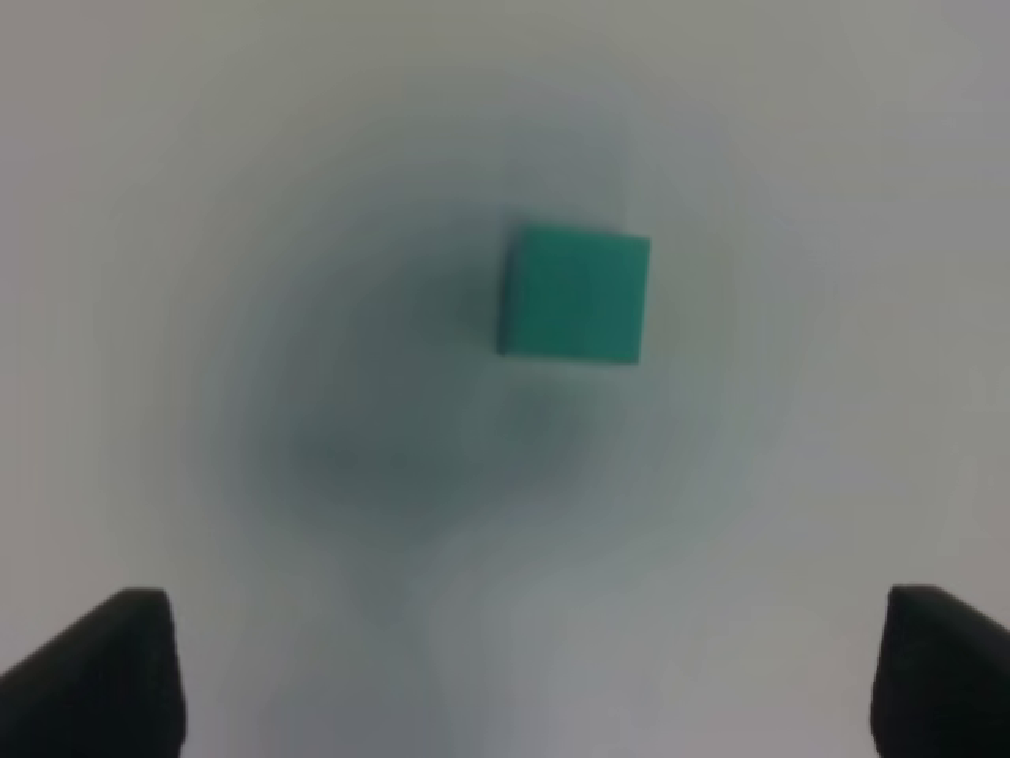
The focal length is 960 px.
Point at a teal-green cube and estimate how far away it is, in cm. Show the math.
Position in the image: (576, 296)
Endpoints: (566, 358), (579, 228)
Size in the image = sqrt((579 - 566)^2 + (358 - 228)^2) = 131 px
True size: about 4.2 cm
Depth = focal length * true size / size in the image = 960 * 4.2 / 131 = 30.8 cm
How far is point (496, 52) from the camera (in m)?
0.348
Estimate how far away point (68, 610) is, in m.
0.320
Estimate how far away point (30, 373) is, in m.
0.325
